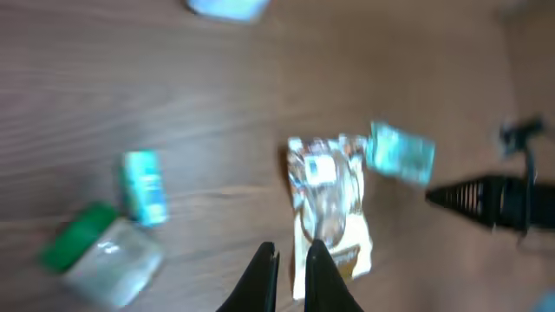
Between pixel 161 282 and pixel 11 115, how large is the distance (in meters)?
0.229

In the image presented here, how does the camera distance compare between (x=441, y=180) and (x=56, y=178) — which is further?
(x=441, y=180)

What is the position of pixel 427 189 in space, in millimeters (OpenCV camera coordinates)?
(312, 69, 589)

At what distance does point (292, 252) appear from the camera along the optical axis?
1.349ft

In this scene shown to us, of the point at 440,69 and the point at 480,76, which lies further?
the point at 480,76

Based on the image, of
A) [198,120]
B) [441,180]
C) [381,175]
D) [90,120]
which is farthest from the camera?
[441,180]

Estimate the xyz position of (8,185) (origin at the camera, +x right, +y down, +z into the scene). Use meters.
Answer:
(-0.257, 0.028, 0.265)

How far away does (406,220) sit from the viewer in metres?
0.544

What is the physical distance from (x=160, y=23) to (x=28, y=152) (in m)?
0.206

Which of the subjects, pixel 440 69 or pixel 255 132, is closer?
pixel 255 132

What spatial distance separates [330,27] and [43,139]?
1.475ft

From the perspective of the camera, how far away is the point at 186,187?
0.347 metres

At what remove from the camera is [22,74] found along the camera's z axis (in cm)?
28.0

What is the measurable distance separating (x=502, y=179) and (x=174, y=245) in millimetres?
389

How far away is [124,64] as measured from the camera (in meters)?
0.327

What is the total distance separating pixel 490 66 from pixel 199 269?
93.2cm

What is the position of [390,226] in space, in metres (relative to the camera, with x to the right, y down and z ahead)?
(0.207, 0.130, 0.521)

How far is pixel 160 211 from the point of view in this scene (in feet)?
0.924

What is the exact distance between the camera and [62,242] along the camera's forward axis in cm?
23.7

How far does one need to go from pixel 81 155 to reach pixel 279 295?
30.4 cm

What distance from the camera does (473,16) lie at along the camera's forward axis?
78.1 cm

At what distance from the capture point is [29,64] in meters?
0.283

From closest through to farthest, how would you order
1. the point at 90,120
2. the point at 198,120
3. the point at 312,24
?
the point at 90,120 → the point at 198,120 → the point at 312,24
